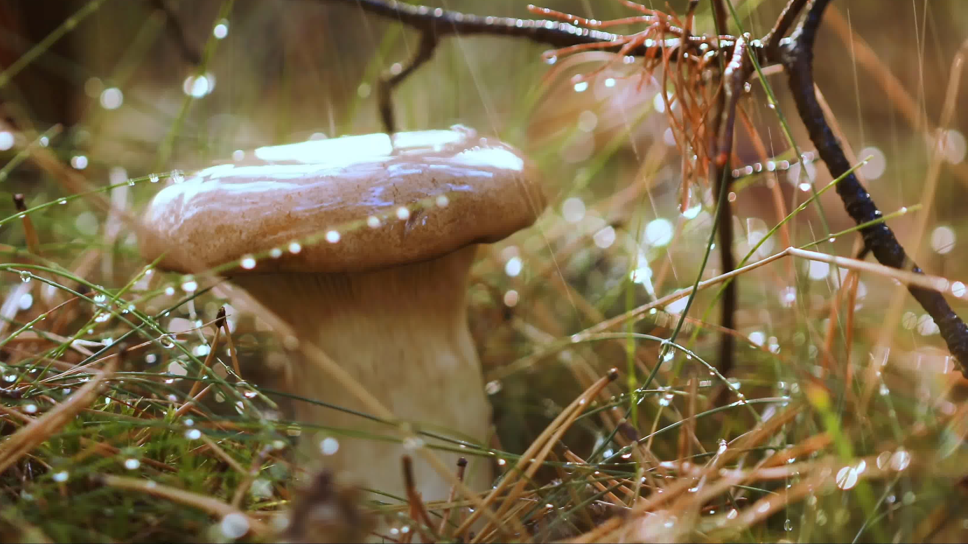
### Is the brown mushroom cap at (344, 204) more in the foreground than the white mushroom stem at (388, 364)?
yes

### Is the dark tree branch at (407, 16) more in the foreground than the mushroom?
no

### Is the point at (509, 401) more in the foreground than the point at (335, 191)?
no

